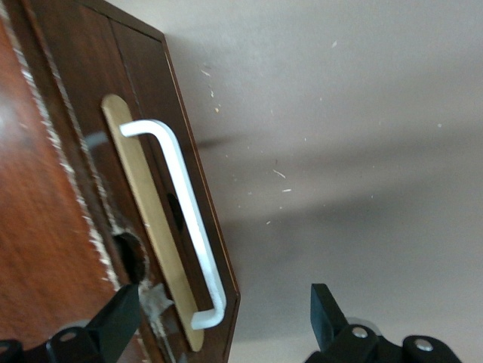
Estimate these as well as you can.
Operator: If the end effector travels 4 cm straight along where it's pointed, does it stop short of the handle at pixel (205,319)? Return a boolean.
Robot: true
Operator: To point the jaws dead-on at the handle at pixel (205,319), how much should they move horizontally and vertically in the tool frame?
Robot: left 1.9 cm, down 4.5 cm
